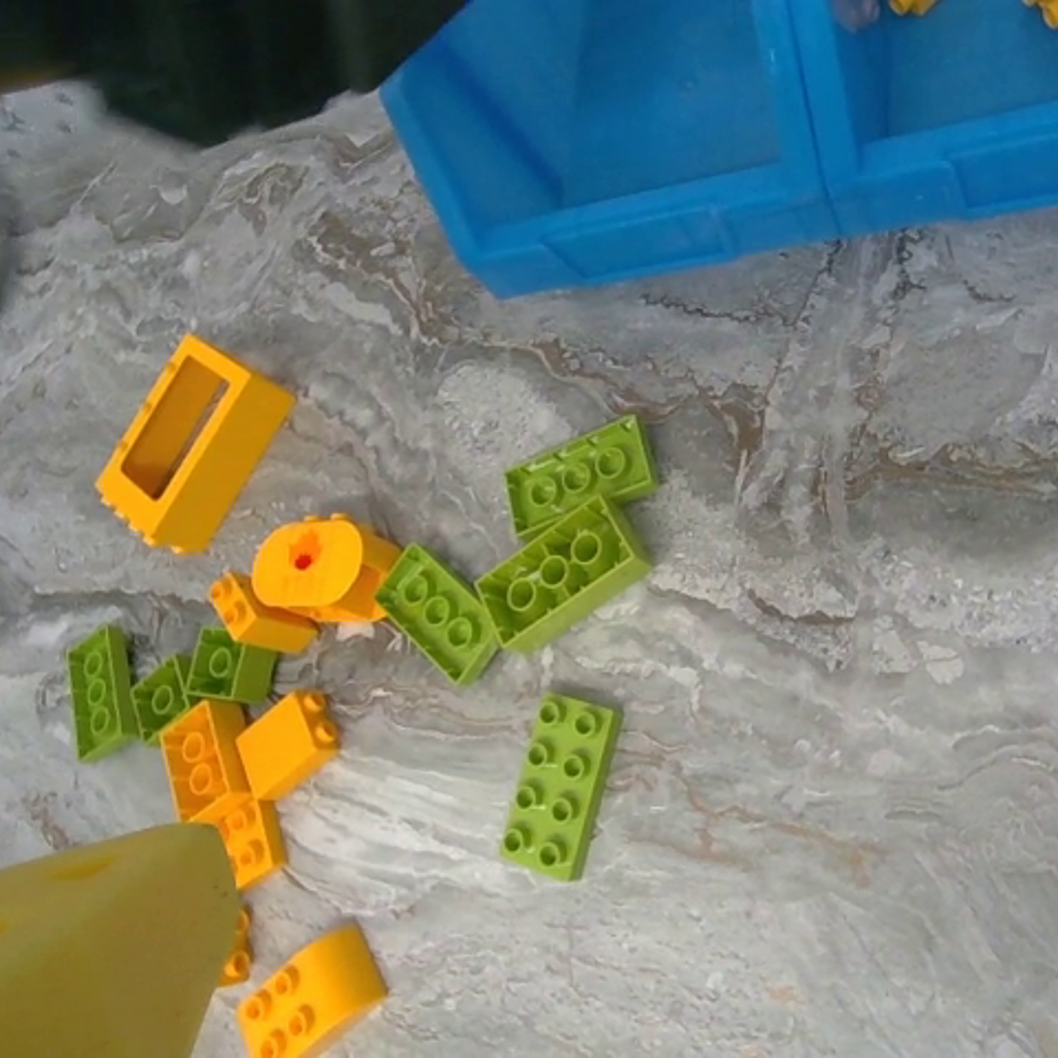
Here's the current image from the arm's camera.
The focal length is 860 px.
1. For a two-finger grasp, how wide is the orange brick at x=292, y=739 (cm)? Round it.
Around 4 centimetres.
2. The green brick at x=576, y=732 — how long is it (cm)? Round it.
Around 6 centimetres.
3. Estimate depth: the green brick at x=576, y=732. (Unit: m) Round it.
Around 0.32 metres.
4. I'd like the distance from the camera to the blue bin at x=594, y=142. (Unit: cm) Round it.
Around 41 centimetres.
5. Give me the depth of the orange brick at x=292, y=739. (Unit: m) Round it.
Around 0.37 metres.
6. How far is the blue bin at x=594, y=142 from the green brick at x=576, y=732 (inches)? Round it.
Around 11 inches.
